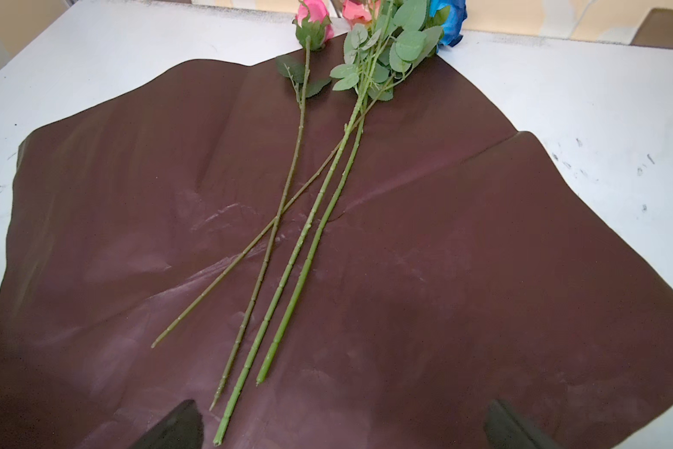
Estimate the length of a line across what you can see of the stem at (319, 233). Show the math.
Physical size: about 27.8 cm
Edge pixels: (259, 383), (363, 125)
Size in pixels = sqrt((363 - 259)^2 + (383 - 125)^2) = 278 px
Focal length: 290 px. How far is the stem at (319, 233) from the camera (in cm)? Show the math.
Depth = focal length * physical size / size in pixels = 290 * 27.8 / 278 = 29.0 cm
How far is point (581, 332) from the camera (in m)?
0.24
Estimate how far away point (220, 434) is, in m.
0.21
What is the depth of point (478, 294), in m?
0.25
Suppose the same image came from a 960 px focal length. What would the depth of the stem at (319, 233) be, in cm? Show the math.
Depth = focal length * physical size / size in pixels = 960 * 27.8 / 278 = 96.0 cm
